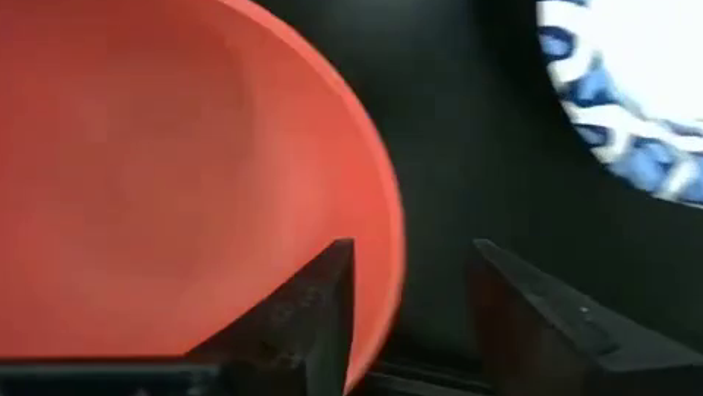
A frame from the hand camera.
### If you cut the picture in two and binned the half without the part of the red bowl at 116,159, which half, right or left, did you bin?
right

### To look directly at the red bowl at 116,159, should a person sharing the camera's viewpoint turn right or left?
left

